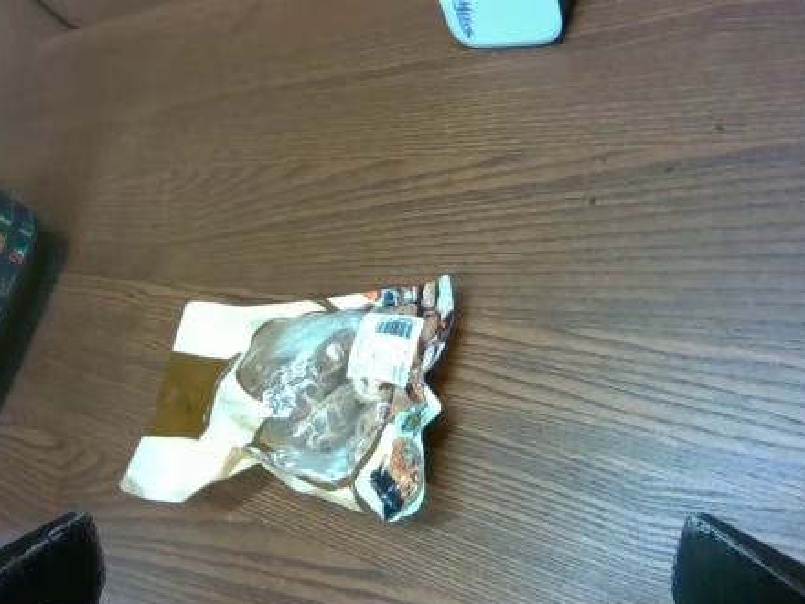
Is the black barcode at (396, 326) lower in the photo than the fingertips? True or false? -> False
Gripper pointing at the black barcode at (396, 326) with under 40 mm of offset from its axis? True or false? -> False
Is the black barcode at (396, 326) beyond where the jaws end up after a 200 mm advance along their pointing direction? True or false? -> True
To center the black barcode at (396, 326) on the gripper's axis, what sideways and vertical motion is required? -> Right 6 mm; down 83 mm
